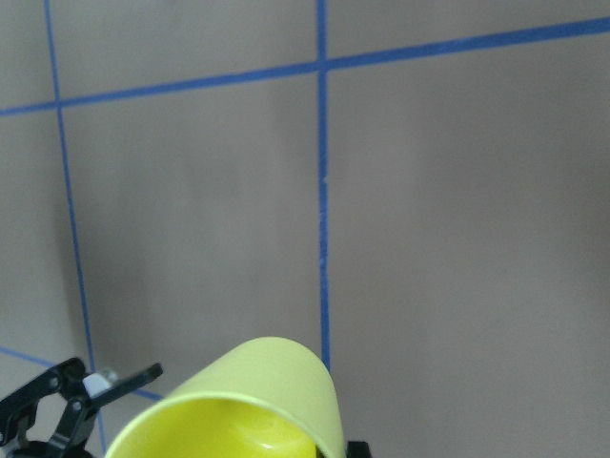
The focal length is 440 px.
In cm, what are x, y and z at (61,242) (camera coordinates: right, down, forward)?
(-36.4, 2.3, 65.6)

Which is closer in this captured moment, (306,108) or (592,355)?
(592,355)

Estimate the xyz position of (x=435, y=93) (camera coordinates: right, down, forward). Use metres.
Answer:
(0.109, -0.113, 0.370)

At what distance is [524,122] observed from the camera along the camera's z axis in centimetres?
34.2

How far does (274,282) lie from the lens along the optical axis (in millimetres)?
483

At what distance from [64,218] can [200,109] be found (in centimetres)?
30.5

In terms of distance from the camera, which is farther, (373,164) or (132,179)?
(132,179)

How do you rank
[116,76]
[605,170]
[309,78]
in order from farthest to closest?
[116,76]
[309,78]
[605,170]

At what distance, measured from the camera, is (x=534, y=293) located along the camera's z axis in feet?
1.186

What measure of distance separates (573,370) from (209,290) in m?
0.379

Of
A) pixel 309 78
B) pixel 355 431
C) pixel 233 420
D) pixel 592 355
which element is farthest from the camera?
pixel 355 431

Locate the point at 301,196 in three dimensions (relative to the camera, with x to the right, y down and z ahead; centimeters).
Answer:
(-0.4, -3.2, 44.7)

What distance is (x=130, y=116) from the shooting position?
1.775 ft

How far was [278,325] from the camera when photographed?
49.2 cm

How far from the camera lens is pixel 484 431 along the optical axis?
1.318 ft

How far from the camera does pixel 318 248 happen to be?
44.9cm

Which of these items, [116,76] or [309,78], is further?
[116,76]

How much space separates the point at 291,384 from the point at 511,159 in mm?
287

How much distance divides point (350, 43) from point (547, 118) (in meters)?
0.177

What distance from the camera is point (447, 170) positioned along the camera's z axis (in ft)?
1.231

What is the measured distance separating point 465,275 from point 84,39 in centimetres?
53.1

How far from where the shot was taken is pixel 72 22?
1.832ft

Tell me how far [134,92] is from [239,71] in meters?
0.157
